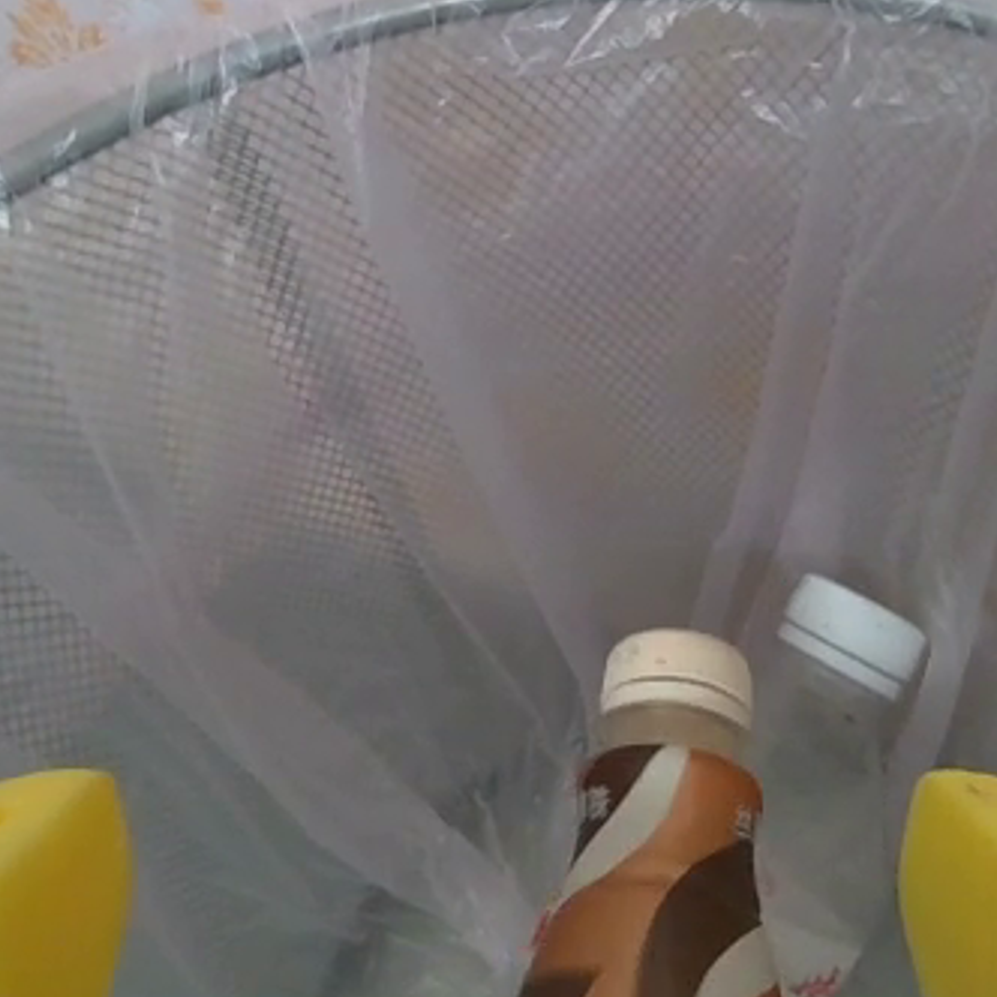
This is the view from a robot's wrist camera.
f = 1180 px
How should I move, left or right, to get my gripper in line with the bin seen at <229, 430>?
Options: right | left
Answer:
left
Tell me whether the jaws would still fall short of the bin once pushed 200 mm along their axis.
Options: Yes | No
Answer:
No
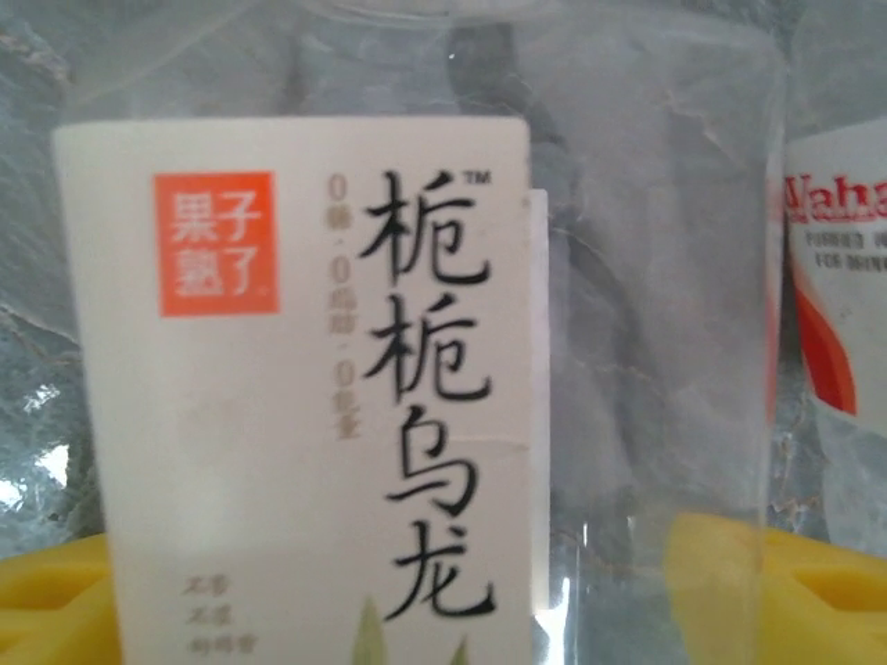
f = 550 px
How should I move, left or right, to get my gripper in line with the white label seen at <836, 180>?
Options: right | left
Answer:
right
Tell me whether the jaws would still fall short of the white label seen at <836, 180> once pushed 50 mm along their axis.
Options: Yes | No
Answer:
No
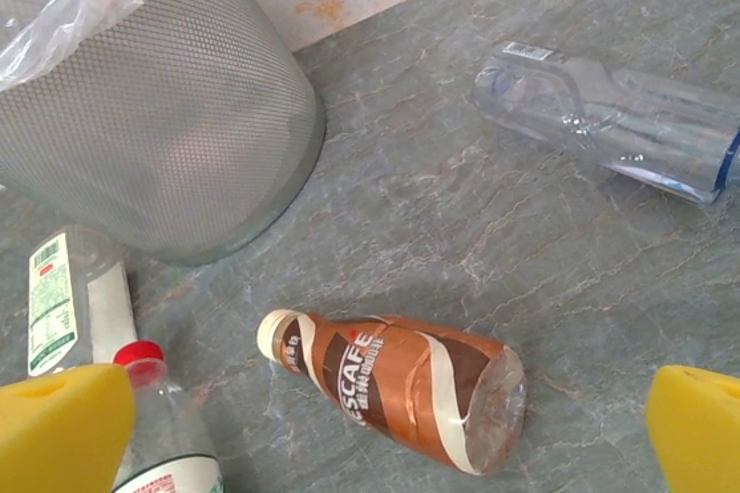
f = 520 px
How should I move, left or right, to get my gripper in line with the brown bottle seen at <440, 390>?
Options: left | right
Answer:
right
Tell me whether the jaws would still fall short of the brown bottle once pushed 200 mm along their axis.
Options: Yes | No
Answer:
No
